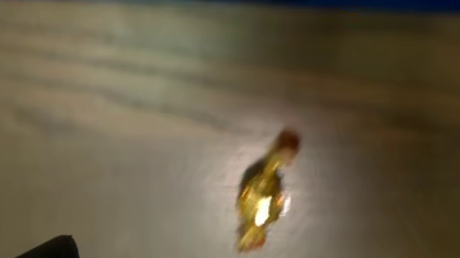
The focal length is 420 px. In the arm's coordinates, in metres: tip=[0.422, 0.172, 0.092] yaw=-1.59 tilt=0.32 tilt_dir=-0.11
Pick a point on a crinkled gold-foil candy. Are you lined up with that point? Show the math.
Crinkled gold-foil candy: at (264, 196)
Where the gripper would land: (280, 135)
Error right in the picture ≈ -0.006 m
Error up in the picture ≈ -0.027 m
Picture right, in the arm's axes = (cos(yaw), sin(yaw)) = (cos(-1.59), sin(-1.59)) = (-0.019, -1.000)
Picture up, in the arm's axes = (-sin(yaw), cos(yaw)) = (1.000, -0.019)
Move = error right · picture right + error up · picture up = -0.006 · (-0.019, -1.000) + (-0.027) · (1.000, -0.019) = (-0.027, 0.007) m
New position = tip + move = (0.422, 0.172) + (-0.027, 0.007) = (0.395, 0.179) m
Distance to move = √((-0.027)² + 0.007²) = 0.028 m
Lined up (within 0.02 m)? 0.028 ≥ 0.02, so no
